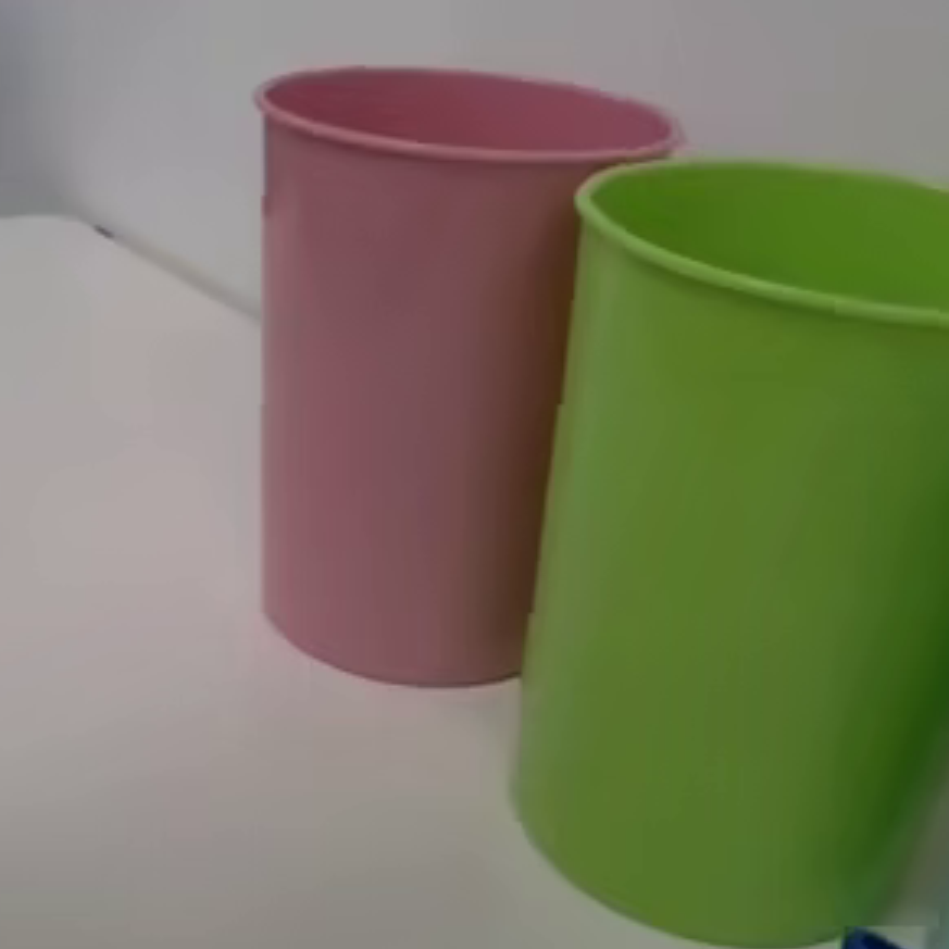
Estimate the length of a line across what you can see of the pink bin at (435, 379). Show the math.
Real span: about 26.7 cm
Edges: (467, 73), (467, 686)
Apparent span = 686 - 73 = 613 px
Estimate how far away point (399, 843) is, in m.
0.47
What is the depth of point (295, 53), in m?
0.80
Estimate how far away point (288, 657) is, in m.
0.57
